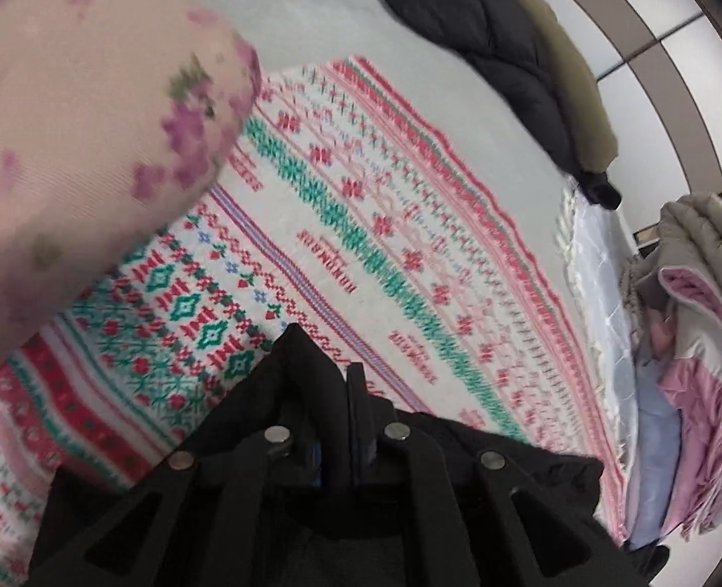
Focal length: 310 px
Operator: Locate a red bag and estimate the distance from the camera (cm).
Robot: No red bag in view, so I can't say.
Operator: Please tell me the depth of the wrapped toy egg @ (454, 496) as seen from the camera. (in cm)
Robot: I can't see the wrapped toy egg here.
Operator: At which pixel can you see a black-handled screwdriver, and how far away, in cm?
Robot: I don't see any black-handled screwdriver in this image.
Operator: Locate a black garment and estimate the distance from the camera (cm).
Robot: (296, 376), 10.3 cm
